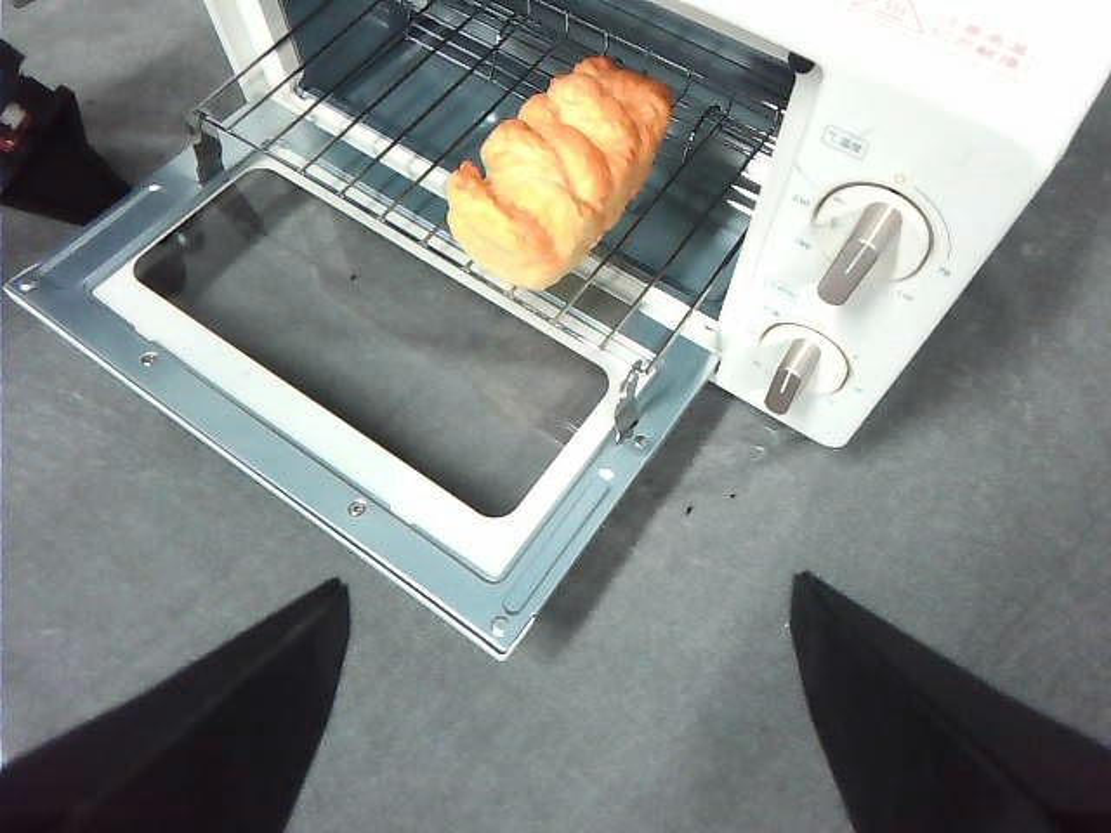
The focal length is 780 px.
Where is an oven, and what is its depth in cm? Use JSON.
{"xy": [280, 290], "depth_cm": 41.4}
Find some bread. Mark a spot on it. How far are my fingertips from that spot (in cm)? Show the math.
Where the fingertips would meet: pixel (575, 602), depth ≈ 12.3 cm
Bread: pixel (565, 163), depth ≈ 30.6 cm
Forward = object depth − fingertip depth = 30.6 − 12.3 = 18.3 cm
Right of the fingertips ≈ -0.3 cm
Down from the fingertips ≈ -12.7 cm
Straight-line distance = √(forward² + right² + down²) = √(18.3² + (-0.3)² + (-12.7)²) = 22.3 cm
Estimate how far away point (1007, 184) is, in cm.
20.4
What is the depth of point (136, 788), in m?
0.07
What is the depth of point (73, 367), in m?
0.39
